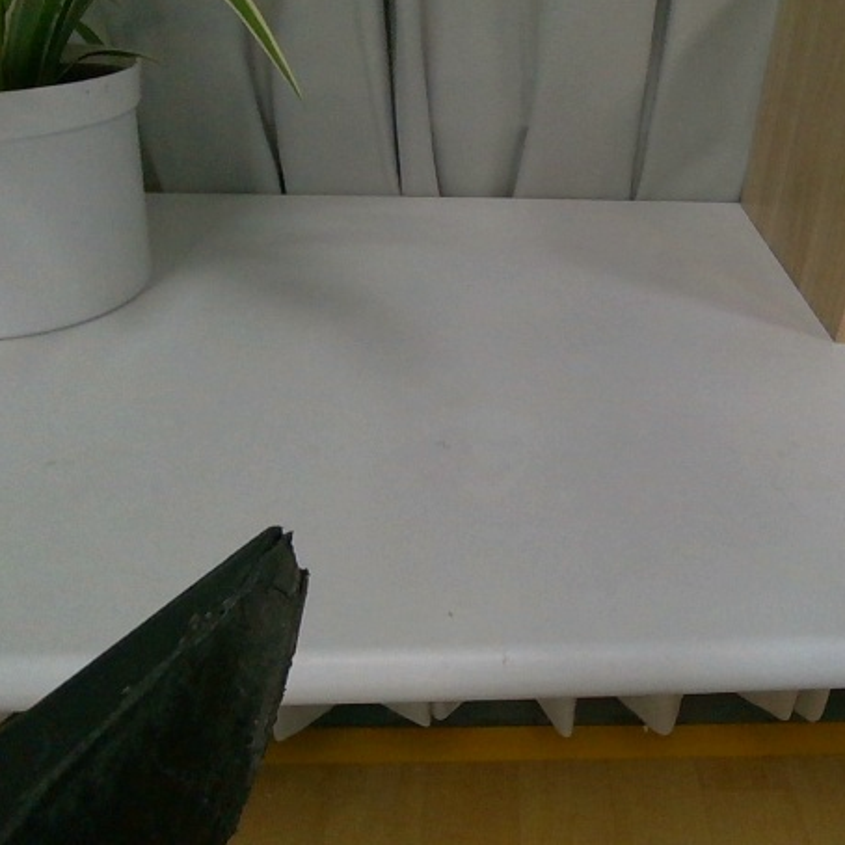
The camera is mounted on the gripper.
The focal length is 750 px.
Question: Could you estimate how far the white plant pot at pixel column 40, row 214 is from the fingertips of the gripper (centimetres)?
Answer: approx. 42.4 centimetres

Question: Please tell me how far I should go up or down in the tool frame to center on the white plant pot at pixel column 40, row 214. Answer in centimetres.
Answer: down by 4.1 centimetres

